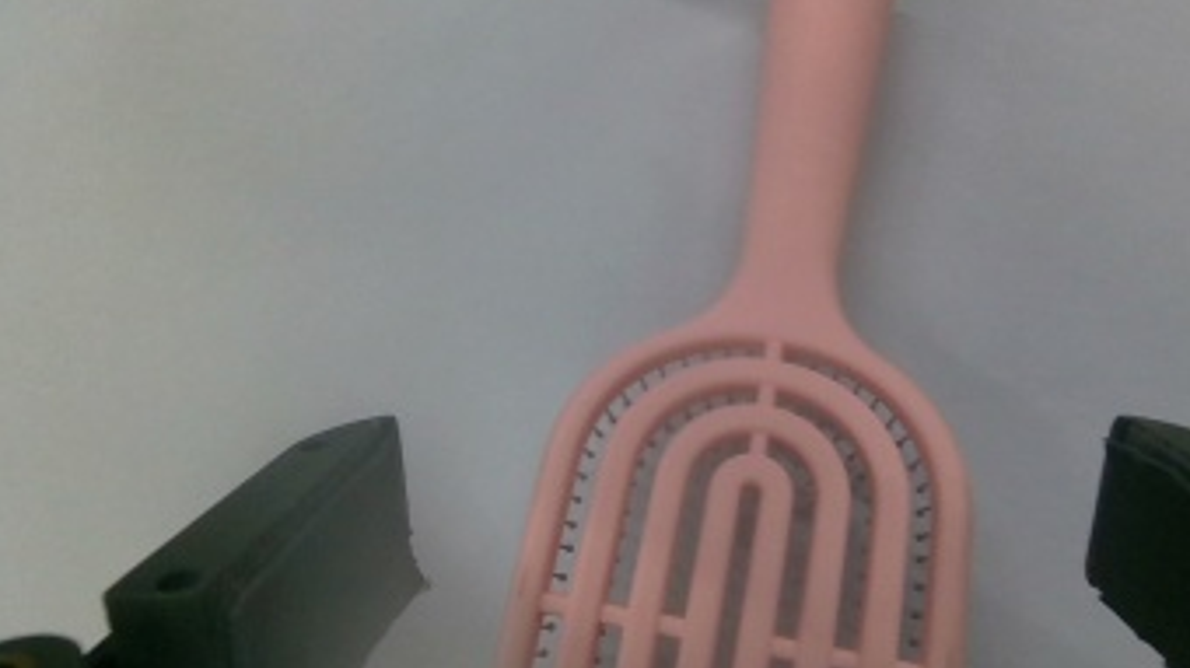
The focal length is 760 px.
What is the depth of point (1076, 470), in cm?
15.2
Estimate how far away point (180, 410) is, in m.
0.193
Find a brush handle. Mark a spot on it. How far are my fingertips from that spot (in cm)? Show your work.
Where the fingertips would meet: pixel (738, 437), depth ≈ 11.2 cm
Brush handle: pixel (834, 15), depth ≈ 15.7 cm
Forward = object depth - fingertip depth = 15.7 - 11.2 = 4.5 cm
Right of the fingertips ≈ 2.4 cm
Down from the fingertips ≈ -8.5 cm
Straight-line distance = sqrt(forward^2 + right^2 + down^2) = sqrt(4.5^2 + 2.4^2 + (-8.5)^2) = 9.9 cm
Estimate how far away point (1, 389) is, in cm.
20.4
